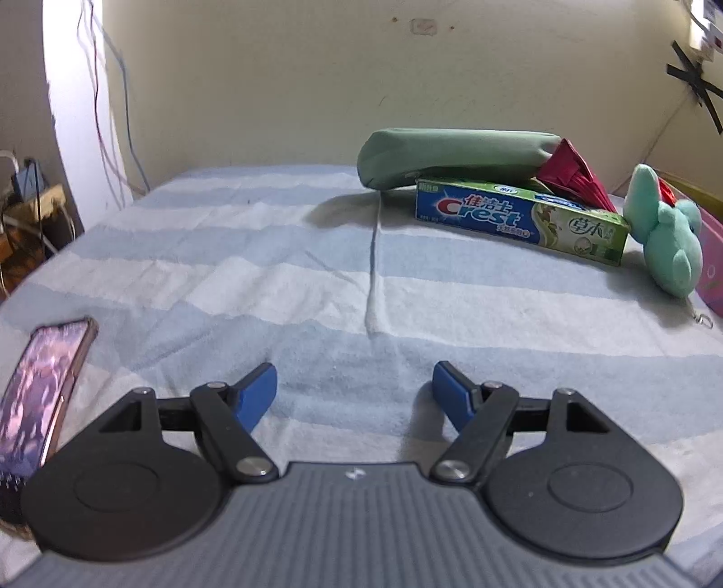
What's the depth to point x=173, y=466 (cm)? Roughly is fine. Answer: 5
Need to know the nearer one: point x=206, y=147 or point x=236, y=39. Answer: point x=236, y=39
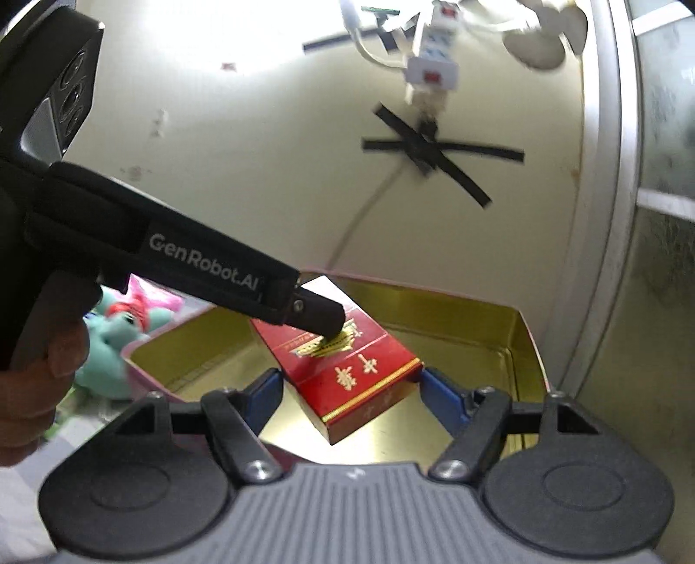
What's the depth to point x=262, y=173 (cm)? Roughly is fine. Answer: 45
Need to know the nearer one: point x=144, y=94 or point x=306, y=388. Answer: point x=306, y=388
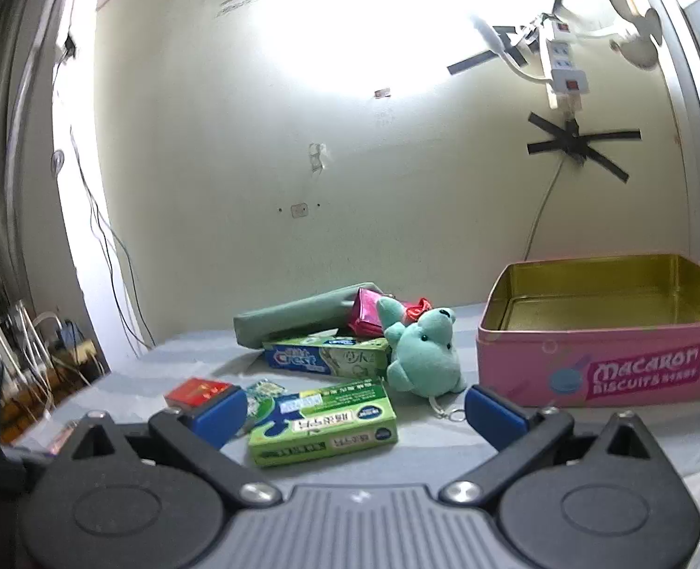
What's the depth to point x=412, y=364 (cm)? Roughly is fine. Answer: 31
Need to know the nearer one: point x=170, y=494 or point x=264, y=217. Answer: point x=170, y=494
